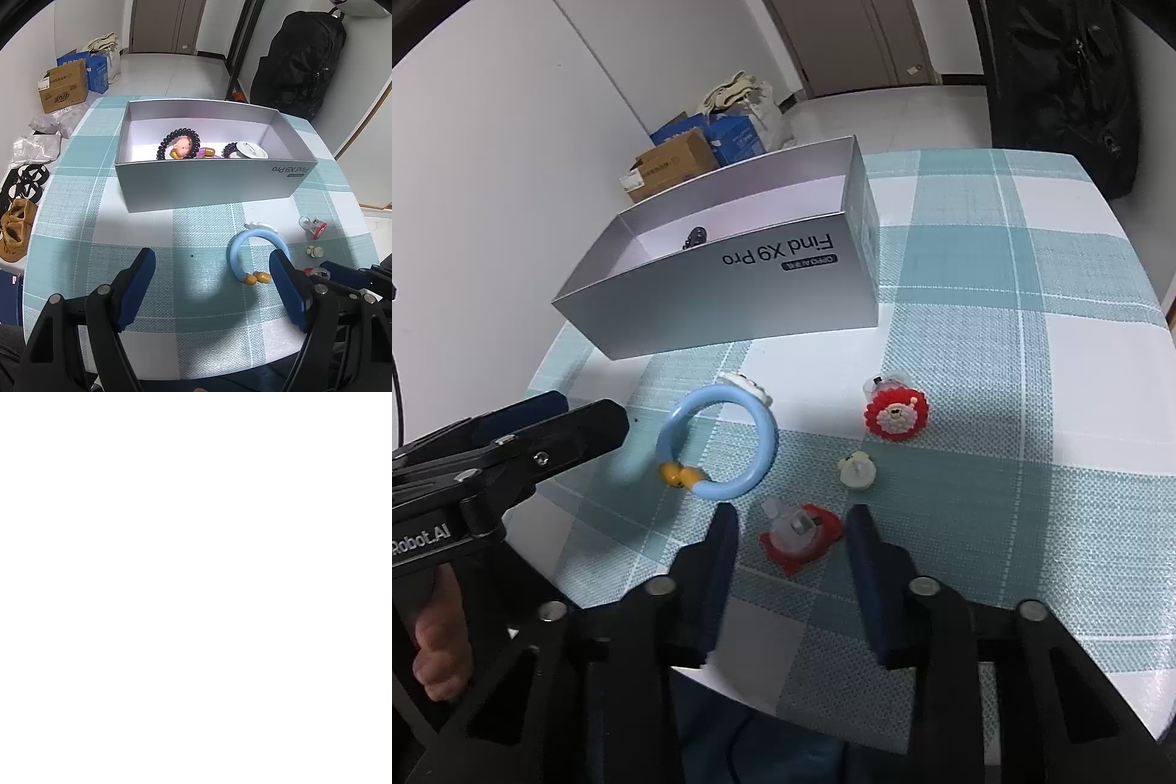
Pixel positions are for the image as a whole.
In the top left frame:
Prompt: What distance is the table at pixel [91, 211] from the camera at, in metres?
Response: It's roughly 0.158 metres from the lens.

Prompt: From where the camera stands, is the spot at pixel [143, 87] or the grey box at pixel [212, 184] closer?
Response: The grey box at pixel [212, 184].

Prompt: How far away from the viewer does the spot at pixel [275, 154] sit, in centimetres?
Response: Around 21.7 centimetres.

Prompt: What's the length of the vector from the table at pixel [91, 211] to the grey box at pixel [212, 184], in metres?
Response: Around 0.117 metres.

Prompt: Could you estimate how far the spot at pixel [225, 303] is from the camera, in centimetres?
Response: The depth is 12.9 centimetres.

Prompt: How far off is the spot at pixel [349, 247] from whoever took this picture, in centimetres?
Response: About 17.1 centimetres from the camera.

